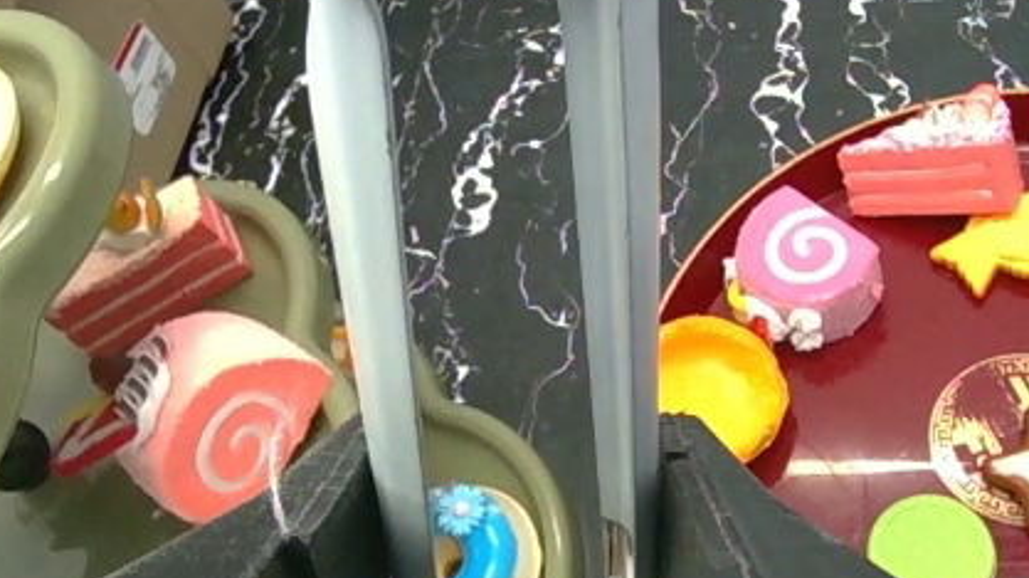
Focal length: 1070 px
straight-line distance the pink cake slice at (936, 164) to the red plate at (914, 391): 0.093 m
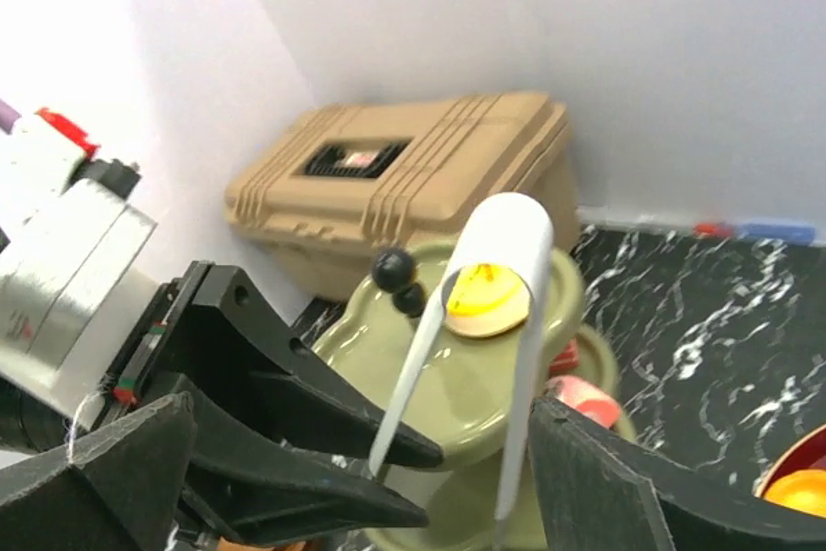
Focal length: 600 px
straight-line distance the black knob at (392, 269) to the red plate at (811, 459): 0.380 m
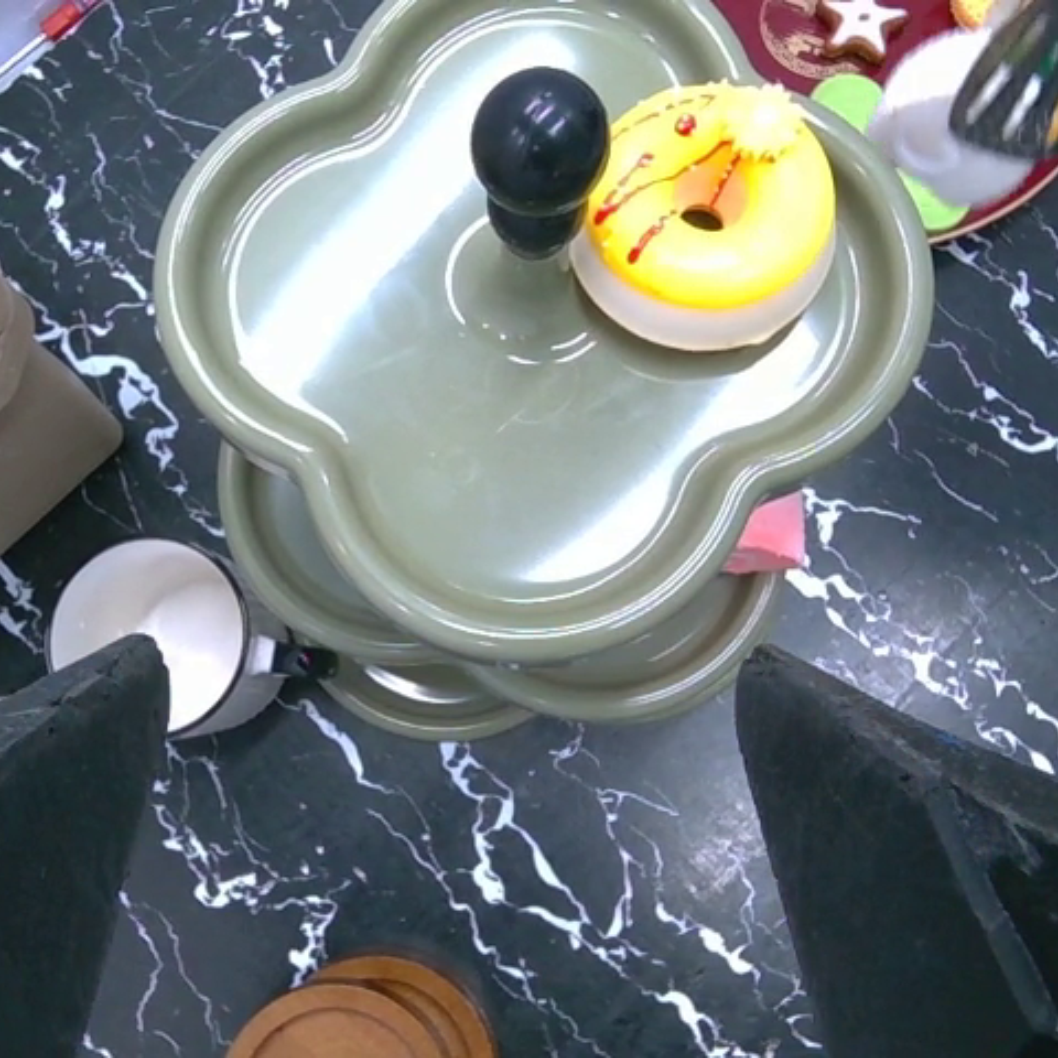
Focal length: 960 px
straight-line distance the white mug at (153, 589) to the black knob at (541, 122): 0.281 m
